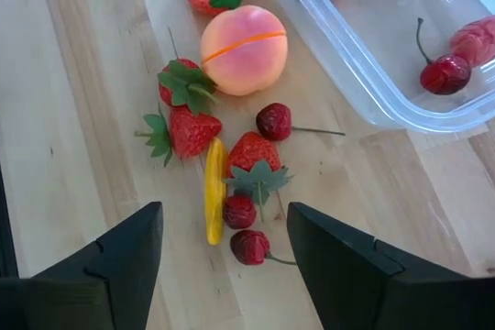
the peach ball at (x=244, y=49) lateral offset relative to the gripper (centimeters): right 1.1
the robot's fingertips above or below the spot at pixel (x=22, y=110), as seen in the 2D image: below
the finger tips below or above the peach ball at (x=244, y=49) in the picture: below
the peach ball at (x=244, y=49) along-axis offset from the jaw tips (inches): 3.1
